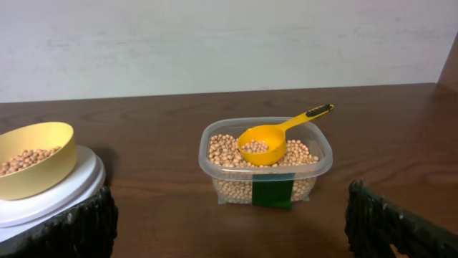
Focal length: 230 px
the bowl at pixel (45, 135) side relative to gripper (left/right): left
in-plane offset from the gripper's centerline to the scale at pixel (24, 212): 23.1 centimetres left / 12.5 centimetres down
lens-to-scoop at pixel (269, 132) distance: 31.0 centimetres
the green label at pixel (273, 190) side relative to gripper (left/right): right
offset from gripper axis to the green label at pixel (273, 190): 5.3 centimetres right / 10.9 centimetres down
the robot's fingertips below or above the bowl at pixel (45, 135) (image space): below
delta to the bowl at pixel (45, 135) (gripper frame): 26.3 centimetres left / 7.7 centimetres down / 22.3 centimetres forward
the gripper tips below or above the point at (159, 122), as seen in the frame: below
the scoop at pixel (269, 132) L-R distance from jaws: 5.5 centimetres right
